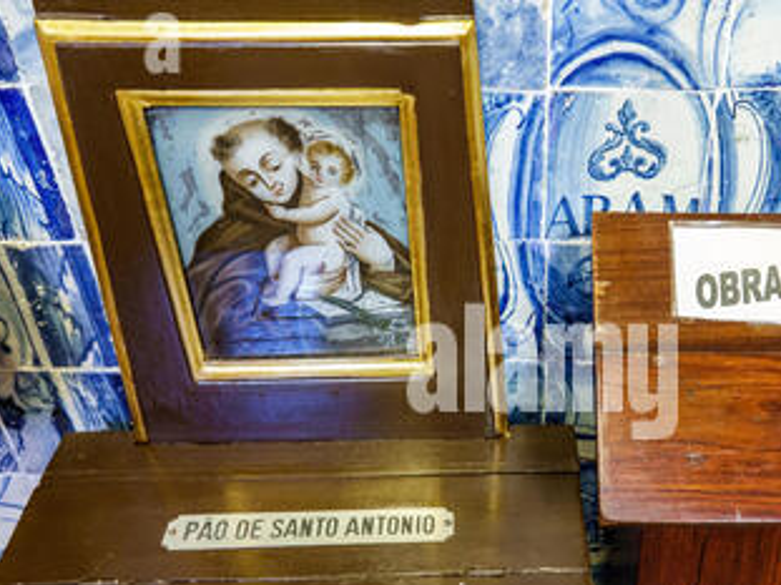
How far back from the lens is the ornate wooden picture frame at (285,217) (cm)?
About 82.2 centimetres
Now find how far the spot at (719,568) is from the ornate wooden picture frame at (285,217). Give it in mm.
About 401 millimetres
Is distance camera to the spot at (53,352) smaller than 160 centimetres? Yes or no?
Yes
